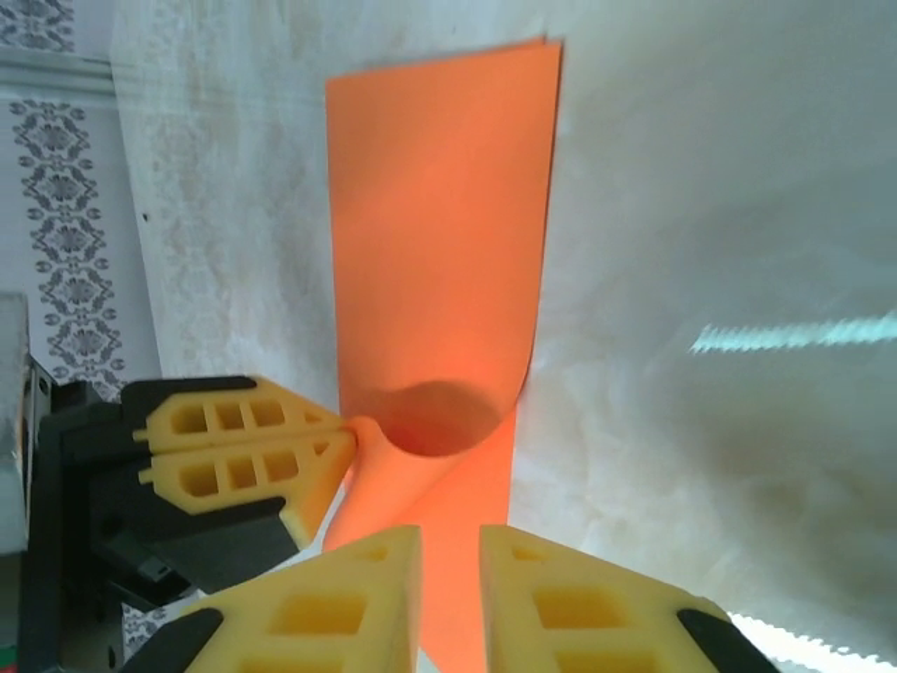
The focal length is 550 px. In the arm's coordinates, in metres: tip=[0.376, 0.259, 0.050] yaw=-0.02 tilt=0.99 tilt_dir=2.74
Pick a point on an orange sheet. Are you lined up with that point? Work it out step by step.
Orange sheet: at (440, 146)
Spot straight below the gripper: (610, 492)
Gap right in the picture ≈ -0.056 m
Gap up in the picture ≈ 0.080 m
Picture right, in the arm's axes = (cos(yaw), sin(yaw)) = (cos(-0.02), sin(-0.02)) = (1.000, -0.020)
Picture up, in the arm's axes = (-sin(yaw), cos(yaw)) = (0.020, 1.000)
Move = gap right · picture right + gap up · picture up = -0.056 · (1.000, -0.020) + 0.080 · (0.020, 1.000) = (-0.054, 0.081) m
New position = tip + move = (0.376, 0.259) + (-0.054, 0.081) = (0.322, 0.340) m
Distance to move = √((-0.054)² + 0.081²) = 0.097 m
Lined up (within 0.02 m)? 0.097 ≥ 0.02, so no
